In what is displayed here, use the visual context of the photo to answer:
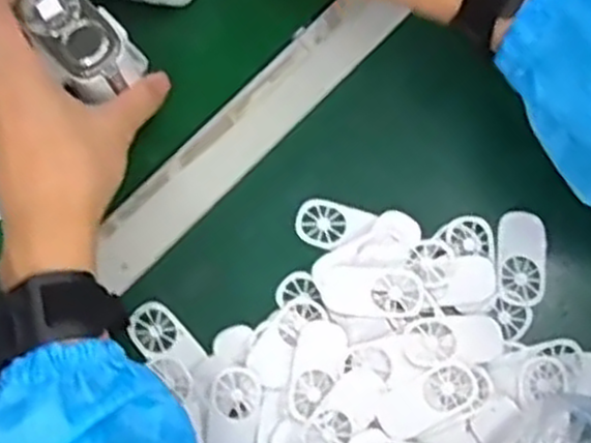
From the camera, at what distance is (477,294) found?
0.455 meters

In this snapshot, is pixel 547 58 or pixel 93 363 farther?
pixel 547 58

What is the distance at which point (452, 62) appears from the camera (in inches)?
18.87

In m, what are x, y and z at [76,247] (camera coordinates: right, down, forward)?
(-0.108, 0.013, 0.382)

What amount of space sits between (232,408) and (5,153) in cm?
18.5

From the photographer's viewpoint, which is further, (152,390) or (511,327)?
(511,327)

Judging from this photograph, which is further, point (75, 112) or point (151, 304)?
point (151, 304)

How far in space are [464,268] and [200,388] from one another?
17.2 cm

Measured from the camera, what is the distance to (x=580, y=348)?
1.479 ft

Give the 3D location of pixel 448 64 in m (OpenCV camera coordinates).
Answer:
(0.094, -0.096, 0.480)

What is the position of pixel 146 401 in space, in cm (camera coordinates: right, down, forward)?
(-7.1, 8.6, 36.6)

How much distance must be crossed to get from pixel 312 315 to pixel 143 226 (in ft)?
0.395

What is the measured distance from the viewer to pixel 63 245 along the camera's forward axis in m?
0.381

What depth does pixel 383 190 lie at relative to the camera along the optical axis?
49.5 cm

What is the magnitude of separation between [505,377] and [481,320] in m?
0.035

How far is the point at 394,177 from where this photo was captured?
49.6cm

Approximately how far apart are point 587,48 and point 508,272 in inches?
5.63

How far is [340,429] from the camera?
0.428 meters

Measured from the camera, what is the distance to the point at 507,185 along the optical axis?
483 mm

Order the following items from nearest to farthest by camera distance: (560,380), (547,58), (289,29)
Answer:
(547,58) < (560,380) < (289,29)

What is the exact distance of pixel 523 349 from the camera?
44.4 centimetres

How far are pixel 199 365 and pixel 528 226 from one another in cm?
21.6

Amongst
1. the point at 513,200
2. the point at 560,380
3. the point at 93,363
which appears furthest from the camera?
the point at 513,200
